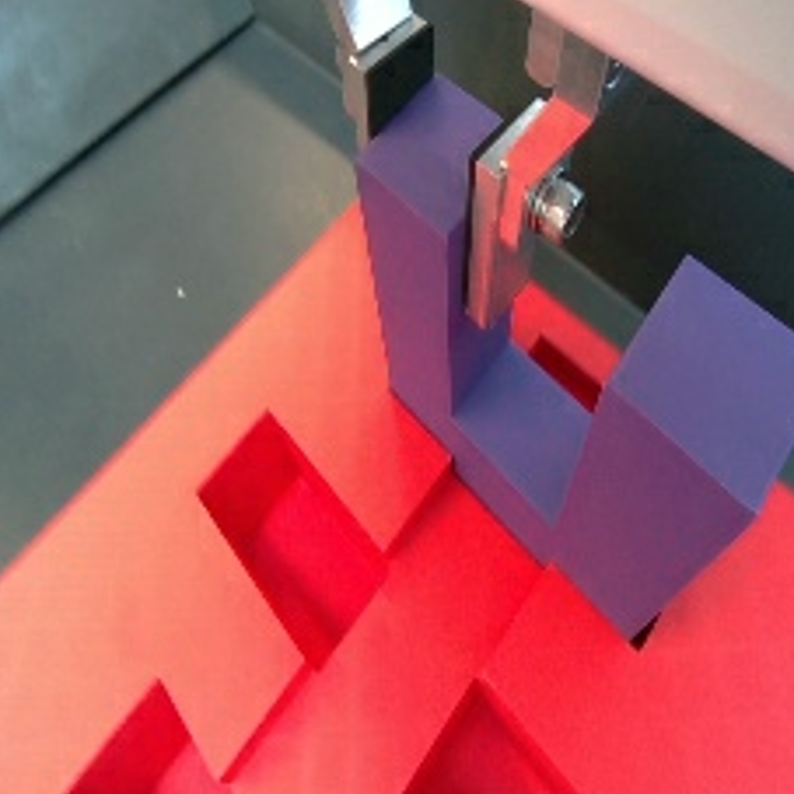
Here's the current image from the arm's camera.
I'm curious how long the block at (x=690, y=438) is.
roughly 7.9 centimetres
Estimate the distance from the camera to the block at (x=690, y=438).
roughly 9.8 centimetres
